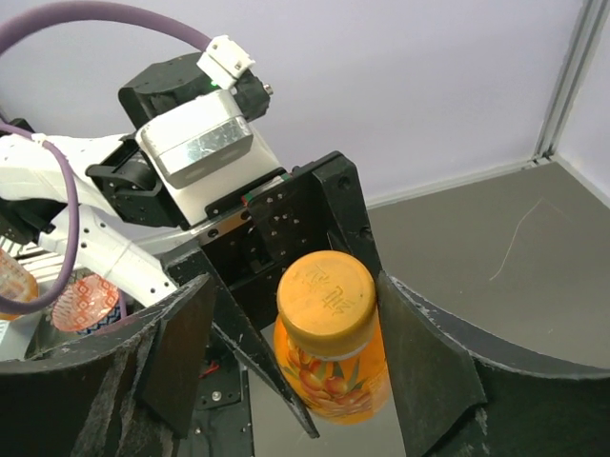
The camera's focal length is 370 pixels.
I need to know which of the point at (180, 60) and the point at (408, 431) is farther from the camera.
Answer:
point at (180, 60)
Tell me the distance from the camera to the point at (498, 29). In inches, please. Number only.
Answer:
25.5
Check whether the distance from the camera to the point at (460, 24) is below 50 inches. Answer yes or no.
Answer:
Yes
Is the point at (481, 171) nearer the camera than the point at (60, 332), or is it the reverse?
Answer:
point at (60, 332)
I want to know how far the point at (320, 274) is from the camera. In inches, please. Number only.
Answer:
6.0
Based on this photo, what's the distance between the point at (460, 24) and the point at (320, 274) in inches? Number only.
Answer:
25.9
